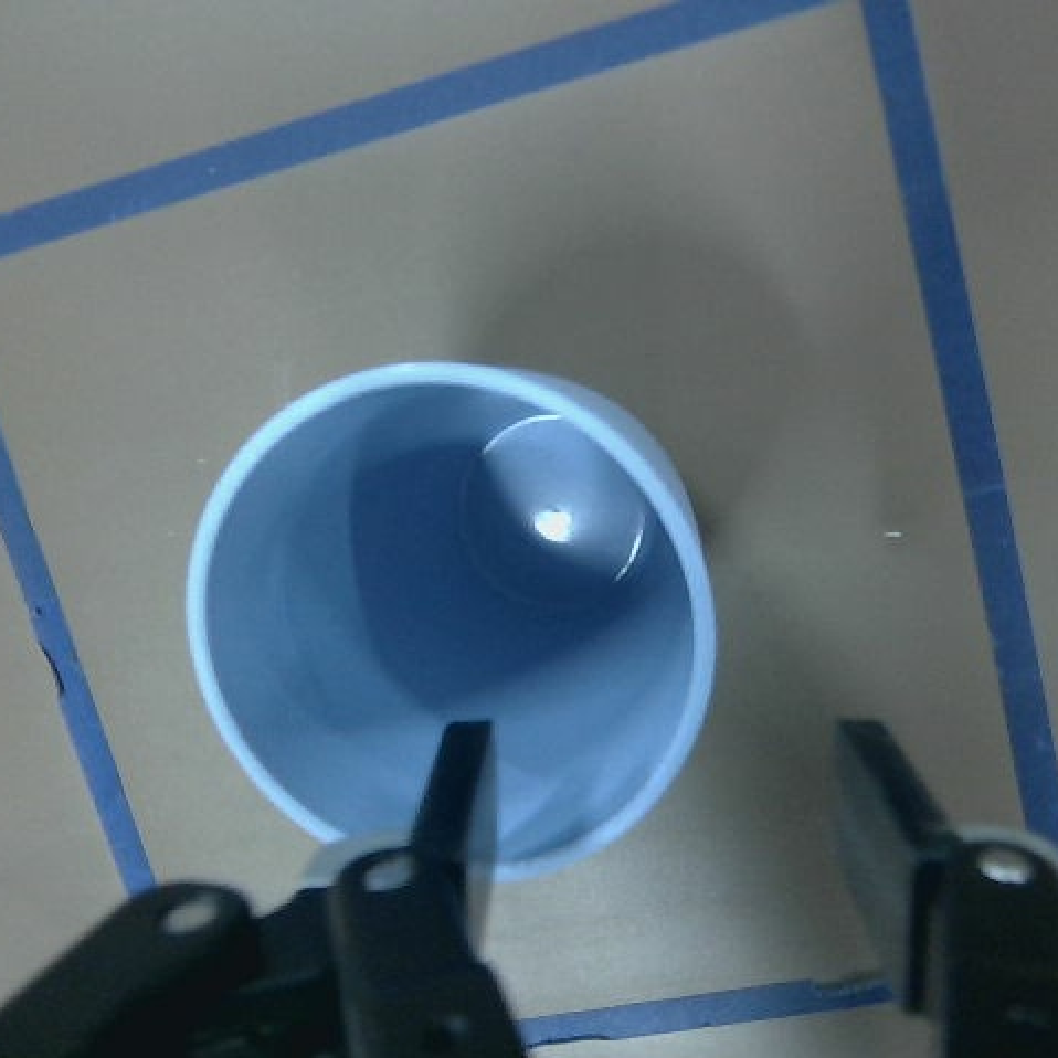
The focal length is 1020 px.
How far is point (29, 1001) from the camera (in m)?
0.093
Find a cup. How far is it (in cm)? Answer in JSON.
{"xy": [445, 542], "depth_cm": 23.5}
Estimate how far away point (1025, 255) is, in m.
0.215
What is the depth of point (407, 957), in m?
0.094
